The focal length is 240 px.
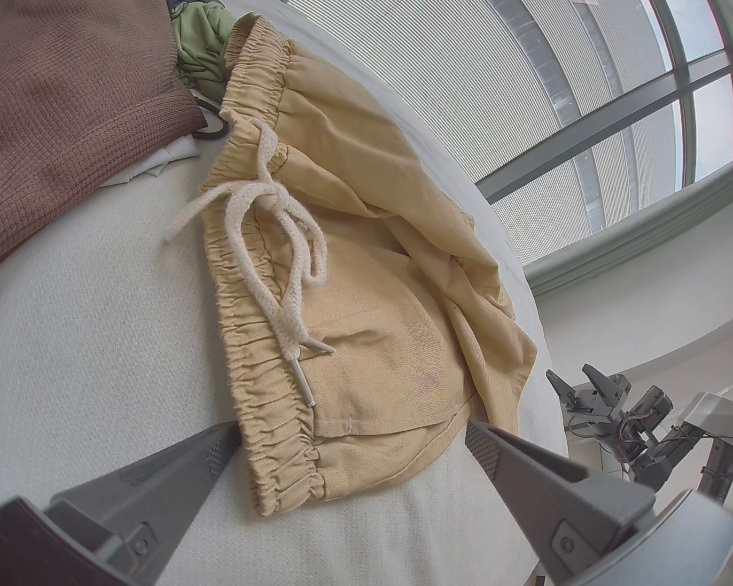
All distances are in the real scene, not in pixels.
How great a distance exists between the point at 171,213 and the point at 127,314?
55 millimetres

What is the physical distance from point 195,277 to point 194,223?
3.0 cm

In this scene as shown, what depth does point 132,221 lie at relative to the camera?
0.079m

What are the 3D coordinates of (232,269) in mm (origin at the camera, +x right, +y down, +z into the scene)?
(-56, -11, 94)

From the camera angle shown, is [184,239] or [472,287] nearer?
[184,239]

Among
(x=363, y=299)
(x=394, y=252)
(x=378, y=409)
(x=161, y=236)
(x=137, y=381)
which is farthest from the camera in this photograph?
(x=394, y=252)

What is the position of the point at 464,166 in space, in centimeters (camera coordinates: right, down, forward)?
(55.0, -70.4, 123.2)

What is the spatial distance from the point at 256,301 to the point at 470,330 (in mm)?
204

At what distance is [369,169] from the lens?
0.418 feet

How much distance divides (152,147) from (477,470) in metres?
0.353

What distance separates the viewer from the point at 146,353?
0.224 feet

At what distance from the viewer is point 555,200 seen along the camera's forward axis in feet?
4.042

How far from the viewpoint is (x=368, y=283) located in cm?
16.0

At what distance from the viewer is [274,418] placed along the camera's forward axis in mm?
83

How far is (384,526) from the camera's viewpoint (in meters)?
0.106

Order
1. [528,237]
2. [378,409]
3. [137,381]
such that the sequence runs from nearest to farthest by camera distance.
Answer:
[137,381]
[378,409]
[528,237]

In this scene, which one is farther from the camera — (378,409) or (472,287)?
(472,287)

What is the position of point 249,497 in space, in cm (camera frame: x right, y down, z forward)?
(-4.6, 8.2, 7.2)

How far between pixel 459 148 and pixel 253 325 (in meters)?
1.419

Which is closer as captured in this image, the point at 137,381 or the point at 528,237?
the point at 137,381

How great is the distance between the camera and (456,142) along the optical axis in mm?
1123

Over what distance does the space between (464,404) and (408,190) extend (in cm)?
18.9

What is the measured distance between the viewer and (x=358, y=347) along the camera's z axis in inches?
5.18
